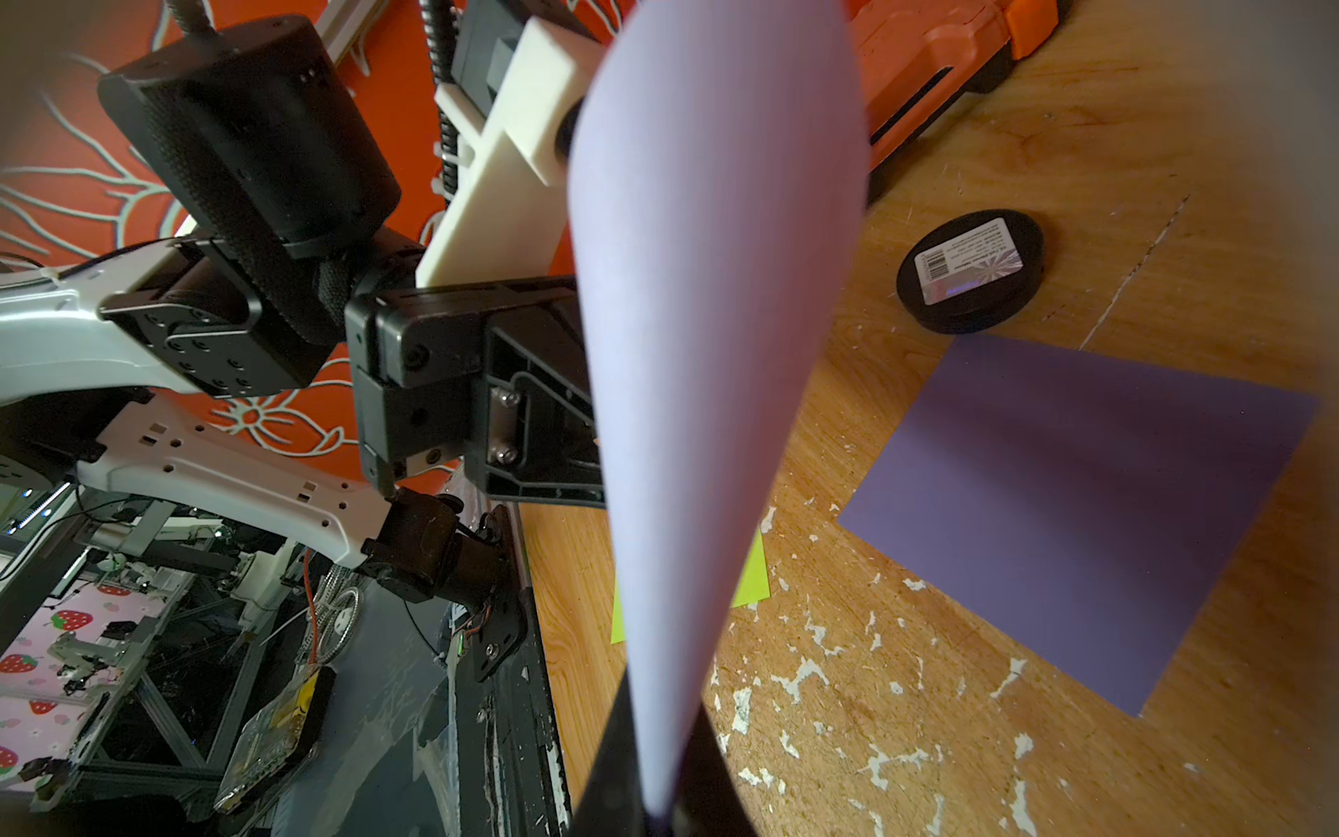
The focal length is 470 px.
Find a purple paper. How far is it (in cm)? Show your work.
Pixel: (1067, 483)
Endpoints: (987, 620), (1138, 363)
Size in pixels = √((1138 − 987)² + (620 − 363)²) = 298 px
True size ≈ 14.5 cm
Depth = focal length × true size / size in pixels = 470 × 14.5 / 298 = 22.9 cm
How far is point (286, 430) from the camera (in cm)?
69.0
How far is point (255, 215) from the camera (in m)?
0.167
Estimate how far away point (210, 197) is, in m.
0.156
